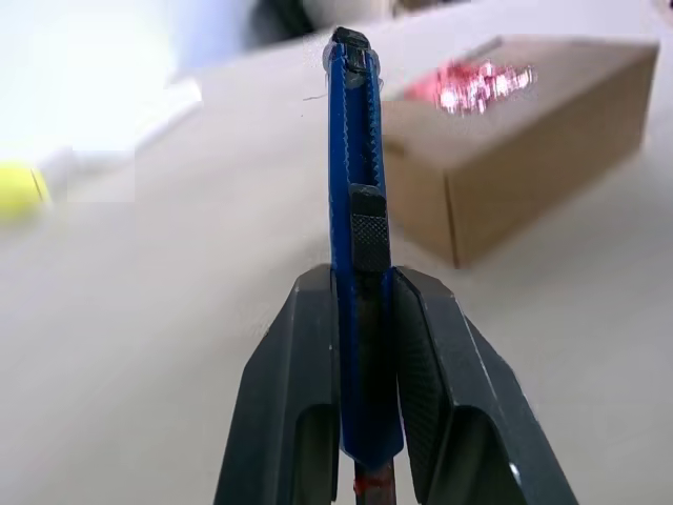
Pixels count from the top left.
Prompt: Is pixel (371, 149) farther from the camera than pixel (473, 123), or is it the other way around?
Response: It would be pixel (473, 123).

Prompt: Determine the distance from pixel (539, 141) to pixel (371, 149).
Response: Close to 5 inches.

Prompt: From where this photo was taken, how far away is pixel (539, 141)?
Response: Looks like 8 inches.

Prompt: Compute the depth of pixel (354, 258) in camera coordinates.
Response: Pixel (354, 258) sits about 4 inches away.

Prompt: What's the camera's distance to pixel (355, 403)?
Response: Approximately 3 inches.

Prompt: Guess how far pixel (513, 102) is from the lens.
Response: Close to 8 inches.

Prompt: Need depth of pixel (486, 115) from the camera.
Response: Its depth is about 8 inches.

